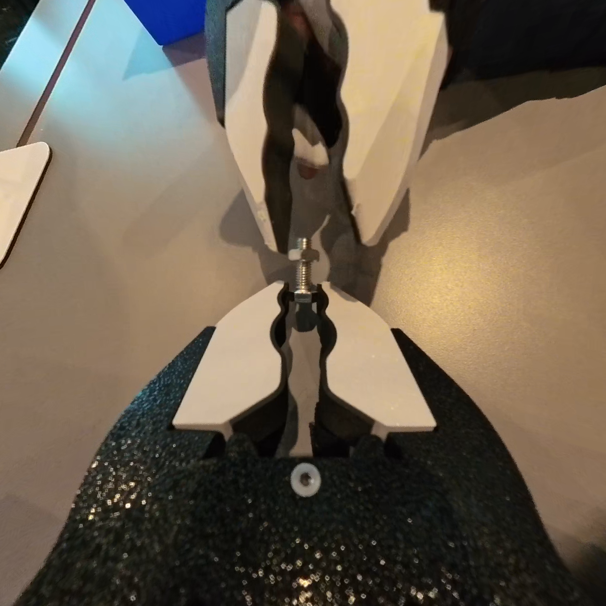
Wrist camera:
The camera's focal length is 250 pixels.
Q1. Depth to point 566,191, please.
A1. 5.0 in or so.

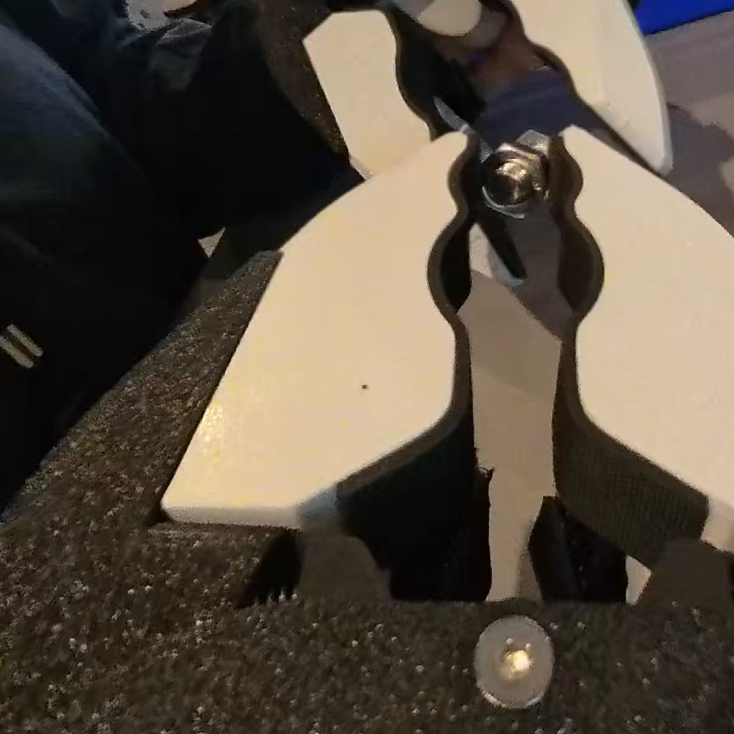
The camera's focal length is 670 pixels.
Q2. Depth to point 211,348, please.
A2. 3.4 in or so.

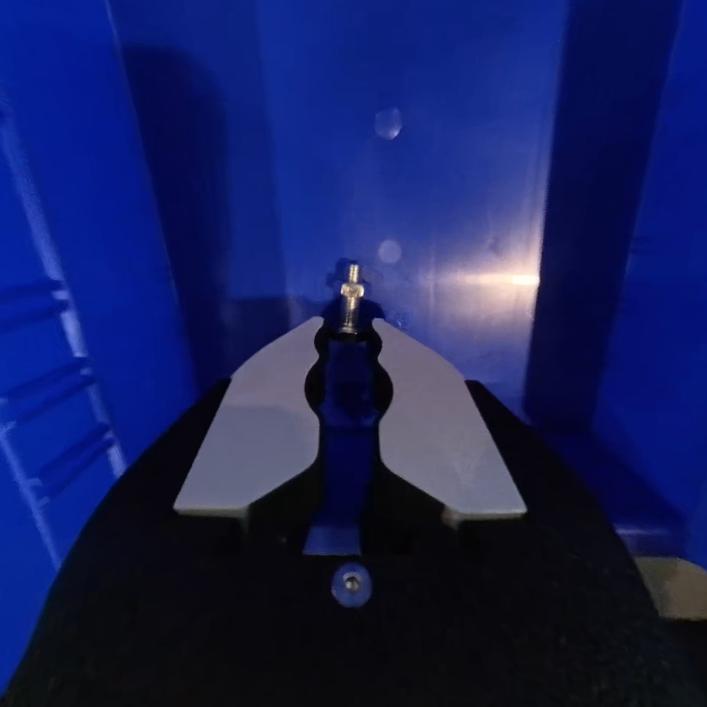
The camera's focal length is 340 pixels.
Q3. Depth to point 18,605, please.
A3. 3.4 in or so.

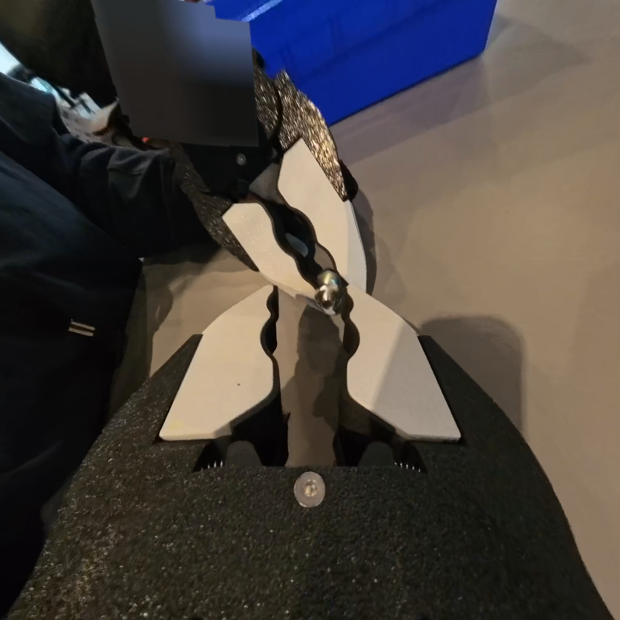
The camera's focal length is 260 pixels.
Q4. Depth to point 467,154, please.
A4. 7.9 in or so.

